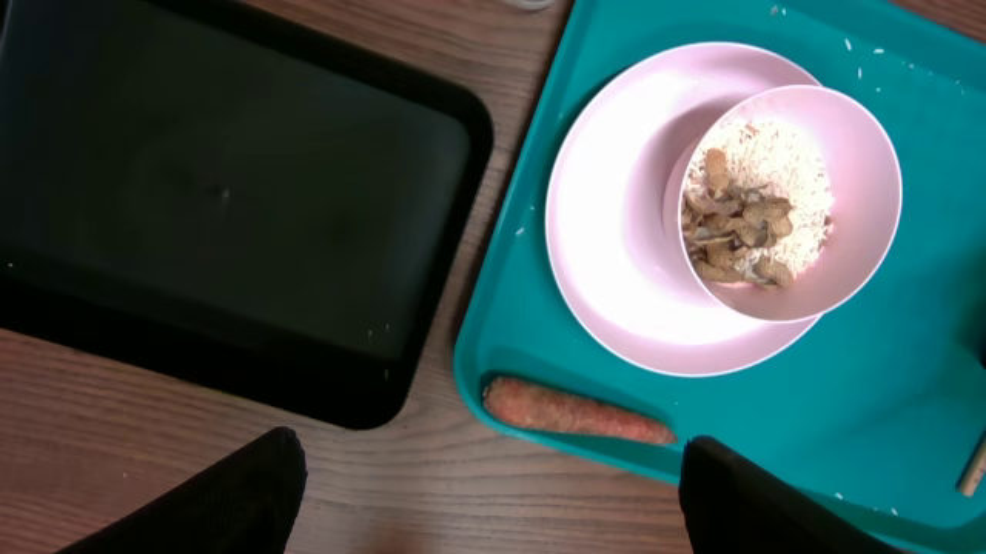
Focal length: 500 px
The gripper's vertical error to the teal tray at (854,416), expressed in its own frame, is 6 in down.
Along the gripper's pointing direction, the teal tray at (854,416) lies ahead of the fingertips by 7 in.
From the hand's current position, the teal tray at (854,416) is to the right.
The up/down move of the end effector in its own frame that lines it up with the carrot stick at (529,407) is 5 in down.
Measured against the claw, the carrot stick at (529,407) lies right.
